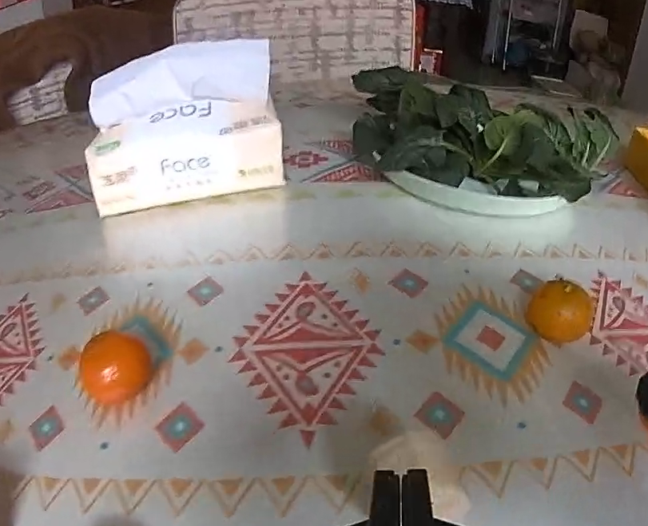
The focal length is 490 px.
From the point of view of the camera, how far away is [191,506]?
0.164 metres

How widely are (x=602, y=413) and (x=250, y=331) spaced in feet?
0.564

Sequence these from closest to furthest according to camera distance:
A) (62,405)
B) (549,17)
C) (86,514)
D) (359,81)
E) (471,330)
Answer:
1. (86,514)
2. (62,405)
3. (471,330)
4. (359,81)
5. (549,17)

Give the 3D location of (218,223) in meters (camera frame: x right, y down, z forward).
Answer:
(-0.069, -0.027, 0.317)

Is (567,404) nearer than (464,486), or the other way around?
(464,486)

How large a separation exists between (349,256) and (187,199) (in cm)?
12.9

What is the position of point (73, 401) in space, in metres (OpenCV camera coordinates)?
(-0.121, 0.059, 0.205)

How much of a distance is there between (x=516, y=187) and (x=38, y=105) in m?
0.786

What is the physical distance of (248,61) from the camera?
32.3 cm

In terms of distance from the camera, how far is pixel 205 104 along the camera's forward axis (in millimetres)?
325

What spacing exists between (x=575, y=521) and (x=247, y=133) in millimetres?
287

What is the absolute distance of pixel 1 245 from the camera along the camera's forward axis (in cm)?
32.0

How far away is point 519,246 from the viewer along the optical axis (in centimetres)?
29.2

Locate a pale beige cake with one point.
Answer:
[423,459]

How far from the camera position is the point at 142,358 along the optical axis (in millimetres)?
200

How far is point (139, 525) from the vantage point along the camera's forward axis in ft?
0.514

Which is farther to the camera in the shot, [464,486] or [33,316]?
[33,316]

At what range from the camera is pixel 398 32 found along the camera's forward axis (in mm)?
770
